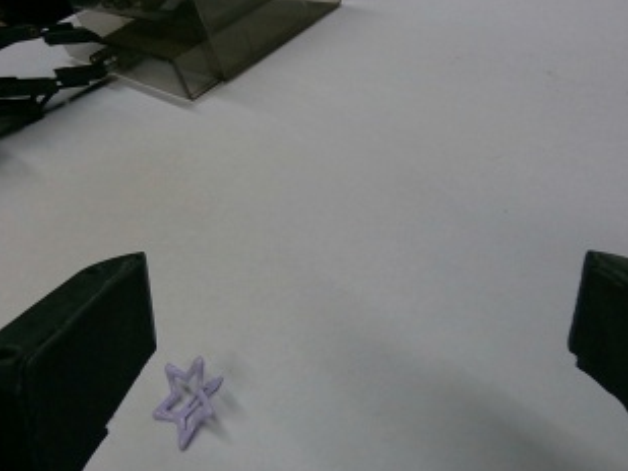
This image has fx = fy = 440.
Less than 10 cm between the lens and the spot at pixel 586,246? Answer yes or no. No
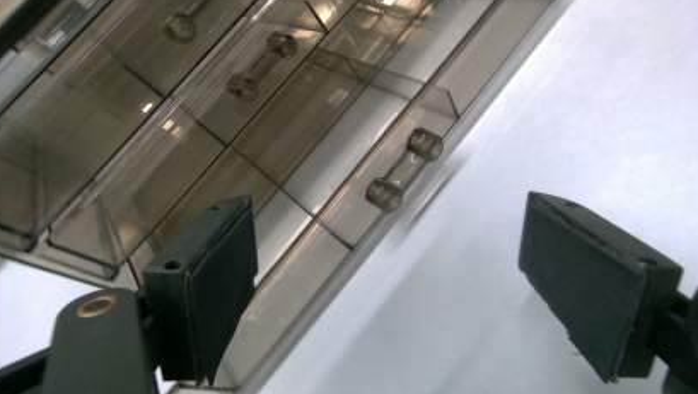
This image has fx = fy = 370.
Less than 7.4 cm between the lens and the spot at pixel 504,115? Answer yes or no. No
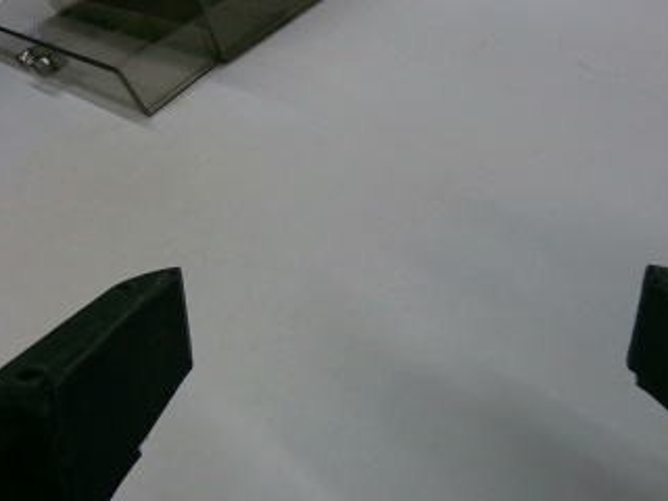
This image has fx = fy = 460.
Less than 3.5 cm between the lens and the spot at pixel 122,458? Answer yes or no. No
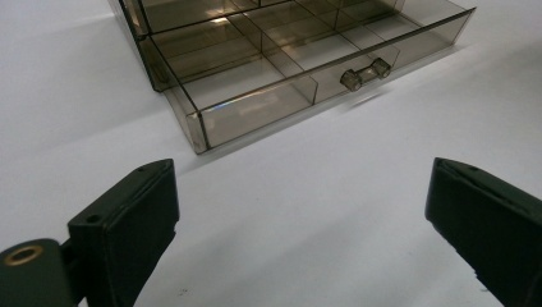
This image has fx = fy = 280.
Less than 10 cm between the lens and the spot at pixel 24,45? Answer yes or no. No
